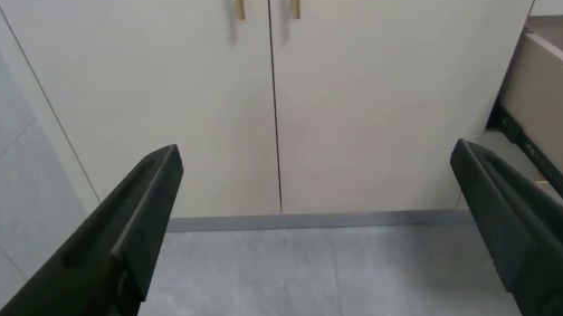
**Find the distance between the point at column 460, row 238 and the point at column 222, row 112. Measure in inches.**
Around 27.2 inches.

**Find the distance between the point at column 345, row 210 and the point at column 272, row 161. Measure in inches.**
Around 9.3 inches.

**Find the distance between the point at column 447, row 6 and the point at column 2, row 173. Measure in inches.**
Around 29.9 inches.

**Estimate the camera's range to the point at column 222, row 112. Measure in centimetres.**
It's about 68.4 centimetres away.

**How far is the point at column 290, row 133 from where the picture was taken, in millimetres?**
About 721 millimetres.

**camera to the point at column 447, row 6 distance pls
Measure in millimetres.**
About 568 millimetres from the camera.

